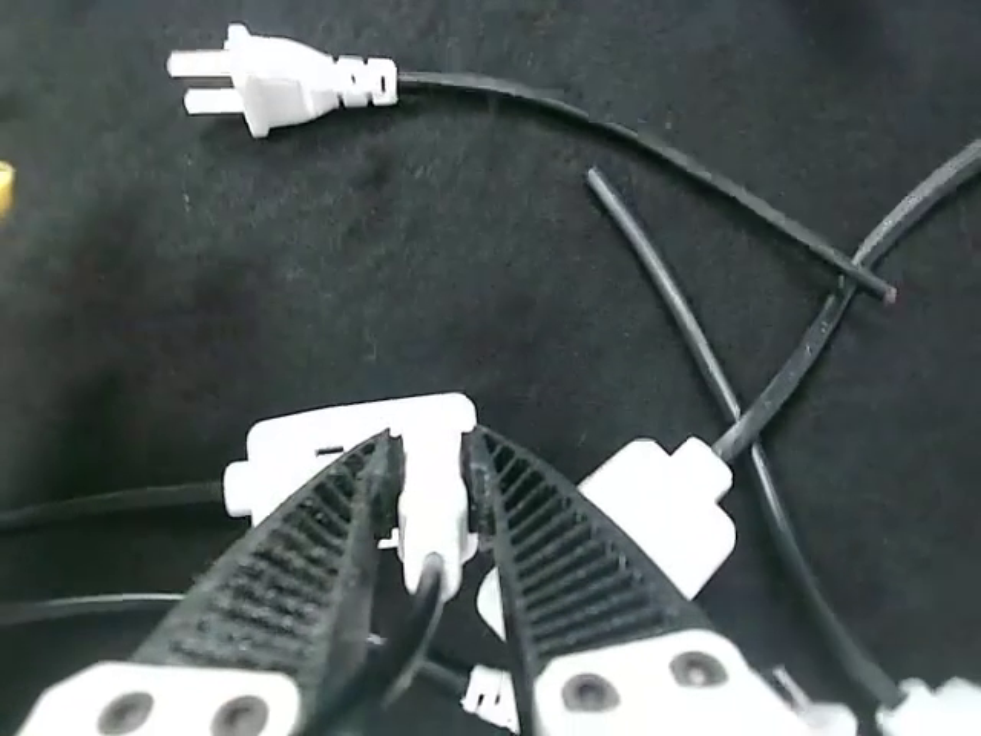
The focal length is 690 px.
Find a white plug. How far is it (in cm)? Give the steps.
Position in the image: (287, 83)
Edge pixels: (167, 62), (360, 107)
Size in the image = √((360 − 167)² + (107 − 62)²) = 198 px
Actual size ≈ 5.2 cm
Depth = focal length × actual size ÷ size in the image = 690 × 5.2 ÷ 198 = 18.1 cm
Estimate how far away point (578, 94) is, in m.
0.175
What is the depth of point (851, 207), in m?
0.166
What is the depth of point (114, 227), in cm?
18.0
